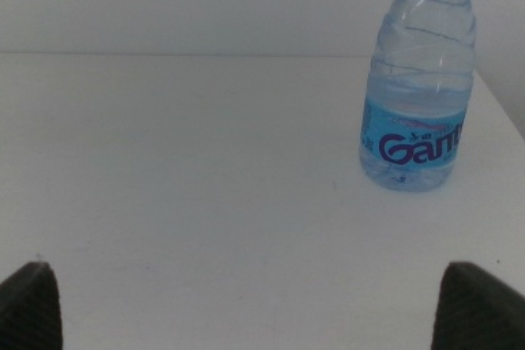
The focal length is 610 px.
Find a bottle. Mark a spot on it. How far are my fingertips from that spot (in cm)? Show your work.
Where the fingertips would meet: pixel (244, 314), depth ≈ 11.9 cm
Bottle: pixel (420, 81), depth ≈ 38.9 cm
Forward = object depth - fingertip depth = 38.9 - 11.9 = 27.0 cm
Right of the fingertips ≈ 12.8 cm
Down from the fingertips ≈ -7.4 cm
Distance = sqrt(forward^2 + right^2 + down^2) = sqrt(27.0^2 + 12.8^2 + (-7.4)^2) = 30.8 cm
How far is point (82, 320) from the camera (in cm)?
33.0
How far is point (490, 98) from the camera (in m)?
0.558
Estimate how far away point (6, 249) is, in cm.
37.9
